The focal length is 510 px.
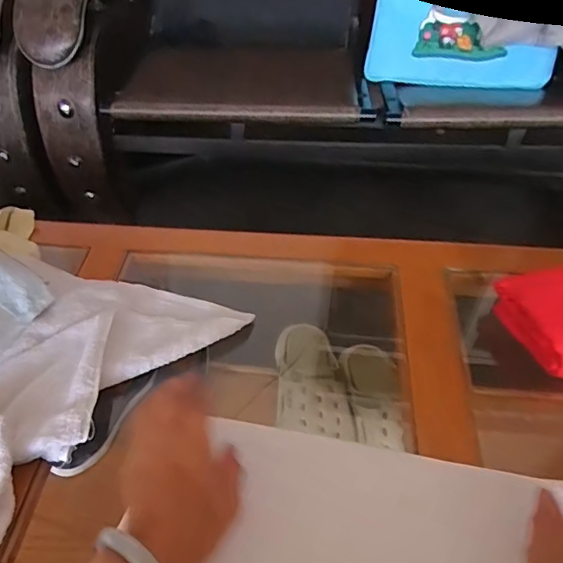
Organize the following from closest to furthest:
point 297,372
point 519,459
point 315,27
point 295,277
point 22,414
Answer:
point 22,414 → point 295,277 → point 297,372 → point 519,459 → point 315,27

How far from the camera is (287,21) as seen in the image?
1408 mm

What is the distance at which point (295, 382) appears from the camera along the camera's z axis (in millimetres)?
823

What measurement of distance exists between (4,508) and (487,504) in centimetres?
39.3

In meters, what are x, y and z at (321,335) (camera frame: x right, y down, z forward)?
(0.065, 0.100, 0.910)

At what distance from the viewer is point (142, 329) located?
0.557 m

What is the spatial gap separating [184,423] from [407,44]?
42.69 inches

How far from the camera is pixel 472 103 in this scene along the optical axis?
115.2cm

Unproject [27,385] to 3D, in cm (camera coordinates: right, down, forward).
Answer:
(-25.1, 10.3, 46.3)

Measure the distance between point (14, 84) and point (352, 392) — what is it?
2.989ft

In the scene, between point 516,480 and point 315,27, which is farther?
point 315,27

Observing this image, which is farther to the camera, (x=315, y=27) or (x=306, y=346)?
(x=315, y=27)

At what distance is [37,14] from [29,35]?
1.56 inches

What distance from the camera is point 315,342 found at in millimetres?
894

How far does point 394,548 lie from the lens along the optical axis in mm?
392

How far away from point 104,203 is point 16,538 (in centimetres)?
96.5

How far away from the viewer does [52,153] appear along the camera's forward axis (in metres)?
1.113

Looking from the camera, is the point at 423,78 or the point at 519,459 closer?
the point at 519,459

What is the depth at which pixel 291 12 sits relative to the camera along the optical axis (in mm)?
1405

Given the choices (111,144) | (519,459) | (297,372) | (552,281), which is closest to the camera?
(552,281)

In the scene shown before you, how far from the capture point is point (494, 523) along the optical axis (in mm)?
394

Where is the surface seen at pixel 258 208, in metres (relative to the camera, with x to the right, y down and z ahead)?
(-0.072, -0.187, 1.426)

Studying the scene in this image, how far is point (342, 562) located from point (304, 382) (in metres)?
0.440
